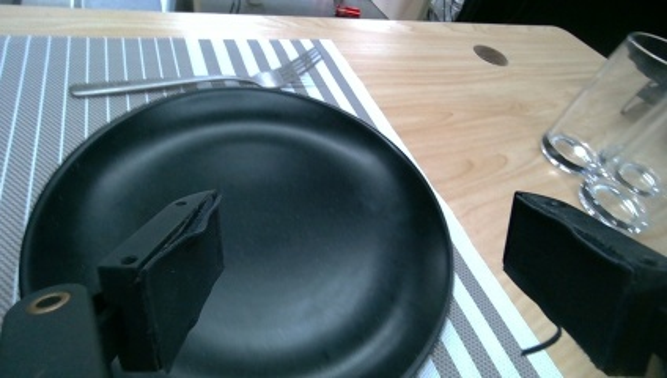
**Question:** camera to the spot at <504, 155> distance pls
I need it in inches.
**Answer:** Approximately 12.3 in.

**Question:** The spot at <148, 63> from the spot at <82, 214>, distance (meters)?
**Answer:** Straight line: 0.164 m.

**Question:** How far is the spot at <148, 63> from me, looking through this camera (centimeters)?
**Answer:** Maybe 28.0 cm.

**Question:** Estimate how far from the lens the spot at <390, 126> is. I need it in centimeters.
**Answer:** Estimated at 30.0 cm.

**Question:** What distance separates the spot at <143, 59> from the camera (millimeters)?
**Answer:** 283 mm or so.

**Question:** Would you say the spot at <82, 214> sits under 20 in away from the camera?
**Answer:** yes

